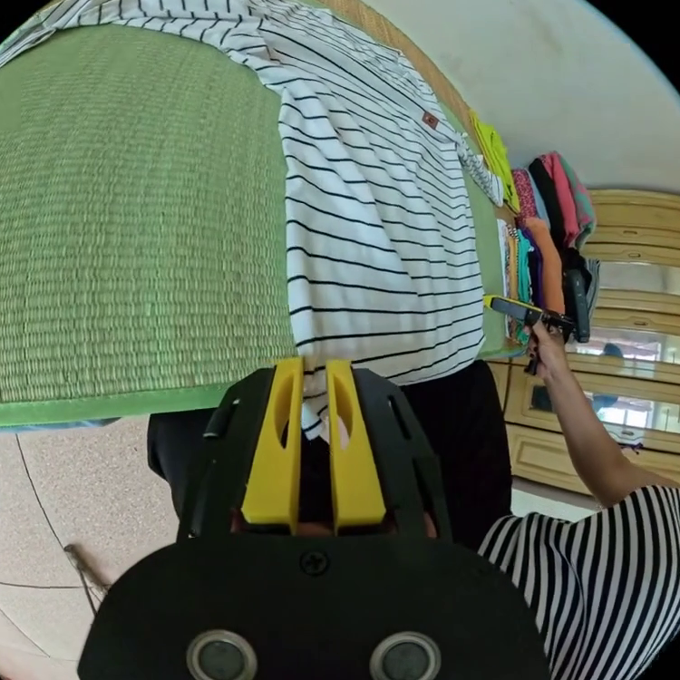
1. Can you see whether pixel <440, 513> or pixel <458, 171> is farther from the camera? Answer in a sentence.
Pixel <458, 171> lies farther out.
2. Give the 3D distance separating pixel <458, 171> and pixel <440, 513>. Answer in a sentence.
They're about 51.9 cm apart.
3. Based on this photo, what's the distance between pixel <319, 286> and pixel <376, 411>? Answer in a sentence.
It's about 10.7 cm.
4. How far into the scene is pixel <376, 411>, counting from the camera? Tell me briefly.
About 9.1 cm.
